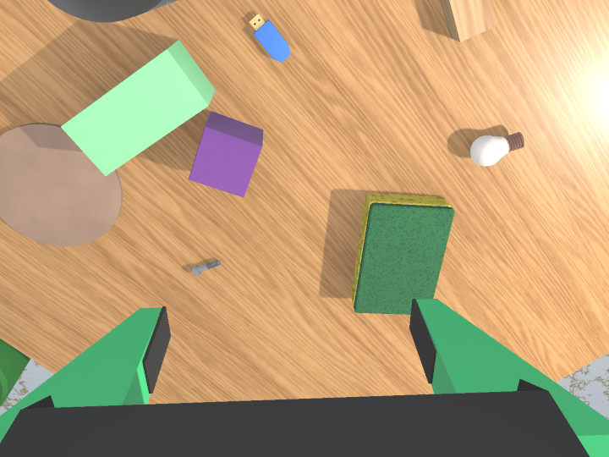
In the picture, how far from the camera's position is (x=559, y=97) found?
0.356 meters

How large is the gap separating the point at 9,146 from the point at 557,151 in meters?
0.396

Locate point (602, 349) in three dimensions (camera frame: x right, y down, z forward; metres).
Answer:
(0.282, 0.114, 0.472)

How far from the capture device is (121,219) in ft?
1.251

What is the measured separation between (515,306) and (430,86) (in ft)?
0.713

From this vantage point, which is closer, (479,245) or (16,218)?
(16,218)

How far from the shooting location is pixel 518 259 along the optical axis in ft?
1.375

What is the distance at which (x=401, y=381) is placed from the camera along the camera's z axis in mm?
477

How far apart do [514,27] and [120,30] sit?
0.847 ft

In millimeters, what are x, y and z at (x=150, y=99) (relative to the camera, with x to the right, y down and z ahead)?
(-92, -77, 299)

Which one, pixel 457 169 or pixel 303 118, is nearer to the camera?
pixel 303 118

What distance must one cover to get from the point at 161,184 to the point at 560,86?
11.61 inches

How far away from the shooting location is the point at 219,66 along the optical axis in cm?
33.3

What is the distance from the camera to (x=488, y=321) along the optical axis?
0.448m

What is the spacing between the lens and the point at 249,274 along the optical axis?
1.348ft

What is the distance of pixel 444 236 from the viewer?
1.231 ft

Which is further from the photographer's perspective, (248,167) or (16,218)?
(16,218)
